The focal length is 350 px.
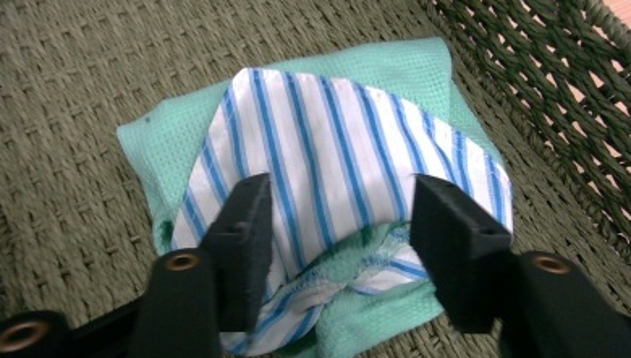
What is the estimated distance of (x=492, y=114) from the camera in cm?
19.1

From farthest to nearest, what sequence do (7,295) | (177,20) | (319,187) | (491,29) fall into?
1. (177,20)
2. (491,29)
3. (7,295)
4. (319,187)

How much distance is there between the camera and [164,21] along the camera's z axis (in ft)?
0.655

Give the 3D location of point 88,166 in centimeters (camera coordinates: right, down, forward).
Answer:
(-11.3, -0.6, 17.2)

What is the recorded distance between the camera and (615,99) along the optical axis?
0.141 m

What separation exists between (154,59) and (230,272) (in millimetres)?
163

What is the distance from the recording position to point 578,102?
156 millimetres

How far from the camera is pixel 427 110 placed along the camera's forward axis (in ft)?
0.514

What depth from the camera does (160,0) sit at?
0.668 ft

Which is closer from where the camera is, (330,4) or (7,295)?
(7,295)

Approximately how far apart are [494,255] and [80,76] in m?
0.212

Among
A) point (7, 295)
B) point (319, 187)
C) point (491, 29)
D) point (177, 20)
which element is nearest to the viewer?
point (319, 187)

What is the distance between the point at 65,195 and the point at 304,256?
0.125 m

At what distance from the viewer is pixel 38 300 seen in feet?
0.500

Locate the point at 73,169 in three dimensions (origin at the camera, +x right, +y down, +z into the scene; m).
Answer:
(-0.119, -0.005, 0.171)

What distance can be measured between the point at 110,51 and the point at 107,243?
0.107 meters

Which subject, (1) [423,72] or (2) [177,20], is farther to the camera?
(2) [177,20]

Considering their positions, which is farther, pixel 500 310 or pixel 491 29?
pixel 491 29

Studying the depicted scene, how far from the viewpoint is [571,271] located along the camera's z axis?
0.211 ft

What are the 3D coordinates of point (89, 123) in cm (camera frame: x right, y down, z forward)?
(-11.6, -2.8, 17.9)

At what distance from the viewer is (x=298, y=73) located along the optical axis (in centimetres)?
14.7

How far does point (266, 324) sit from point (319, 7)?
0.176 m

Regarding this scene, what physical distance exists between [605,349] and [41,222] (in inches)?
8.05
